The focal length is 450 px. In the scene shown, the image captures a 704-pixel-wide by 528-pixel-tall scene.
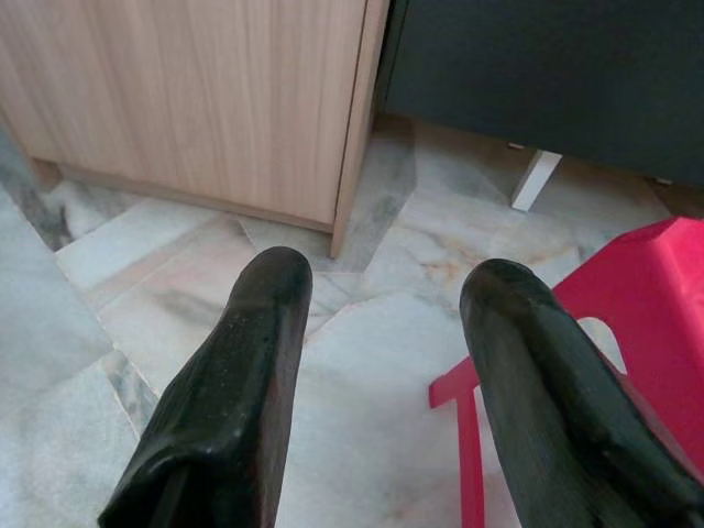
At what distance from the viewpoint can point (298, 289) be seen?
0.092 m

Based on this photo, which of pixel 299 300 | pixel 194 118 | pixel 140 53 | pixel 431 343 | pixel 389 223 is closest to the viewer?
pixel 299 300

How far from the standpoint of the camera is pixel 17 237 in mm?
759

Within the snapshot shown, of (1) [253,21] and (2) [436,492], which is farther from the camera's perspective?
(2) [436,492]

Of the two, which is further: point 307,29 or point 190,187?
point 190,187

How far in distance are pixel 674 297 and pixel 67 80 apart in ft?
2.485

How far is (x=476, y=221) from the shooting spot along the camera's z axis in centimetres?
95.4

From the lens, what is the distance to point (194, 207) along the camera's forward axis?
0.856 metres

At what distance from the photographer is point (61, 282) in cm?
71.9

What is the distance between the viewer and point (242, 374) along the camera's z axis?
0.060 metres

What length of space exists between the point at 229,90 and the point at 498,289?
59.7cm

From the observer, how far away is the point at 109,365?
650mm

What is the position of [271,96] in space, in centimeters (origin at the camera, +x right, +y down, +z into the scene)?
(-11.5, -22.3, 59.6)

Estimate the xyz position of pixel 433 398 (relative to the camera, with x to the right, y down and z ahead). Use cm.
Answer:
(11.4, 20.1, 67.9)

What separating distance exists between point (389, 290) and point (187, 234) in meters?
0.380

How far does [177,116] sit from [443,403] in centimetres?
56.2

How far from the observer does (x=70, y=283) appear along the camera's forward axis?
2.364ft

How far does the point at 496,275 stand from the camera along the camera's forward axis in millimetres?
95

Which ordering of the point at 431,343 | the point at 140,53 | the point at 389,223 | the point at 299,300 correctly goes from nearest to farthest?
1. the point at 299,300
2. the point at 140,53
3. the point at 431,343
4. the point at 389,223

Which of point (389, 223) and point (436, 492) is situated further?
point (389, 223)

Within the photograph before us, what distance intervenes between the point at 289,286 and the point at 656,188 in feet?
4.257

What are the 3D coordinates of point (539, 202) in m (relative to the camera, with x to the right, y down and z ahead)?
(0.412, -0.140, 1.023)

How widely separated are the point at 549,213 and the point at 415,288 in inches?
15.88
